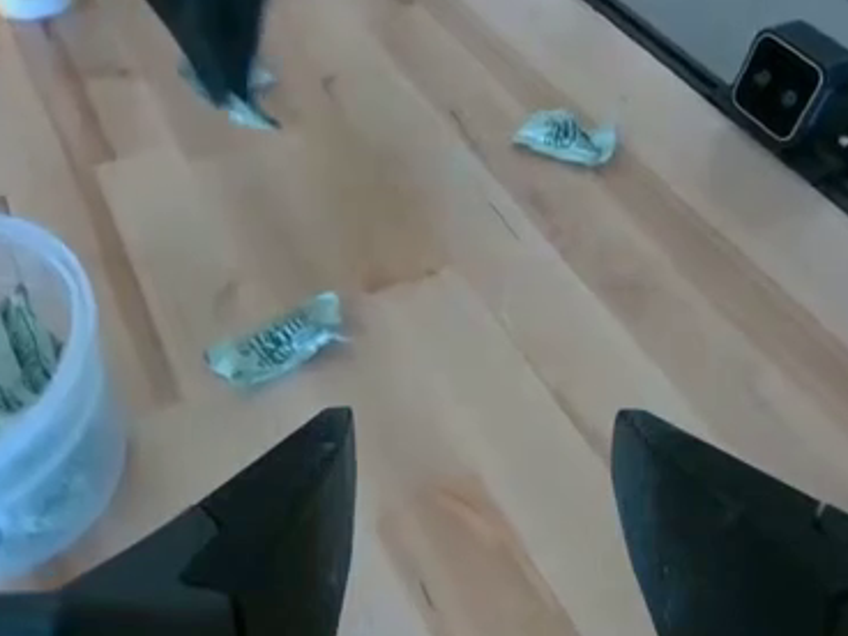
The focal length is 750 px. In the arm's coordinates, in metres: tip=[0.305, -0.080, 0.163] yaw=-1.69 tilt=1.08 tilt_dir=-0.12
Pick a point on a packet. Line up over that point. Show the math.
Packet: pixel (247, 109)
Going straight down, the gripper lands: below the image
Gap right in the image ≈ -0.085 m
Gap up in the image ≈ 0.218 m
Image right, in the arm's axes = (cos(yaw), sin(yaw)) = (cos(-1.69), sin(-1.69)) = (-0.119, -0.993)
Image up, in the arm's axes = (-sin(yaw), cos(yaw)) = (0.993, -0.119)
Move = gap right * image right + gap up * image up = -0.085 * (-0.119, -0.993) + 0.218 * (0.993, -0.119) = (0.227, 0.058) m
Goal = tip + move = (0.305, -0.080) + (0.227, 0.058) = (0.532, -0.022) m
Distance to move = sqrt(0.227^2 + 0.058^2) = 0.234 m
Lined up to begin with (within 0.02 m)? 0.234 >= 0.02, so no
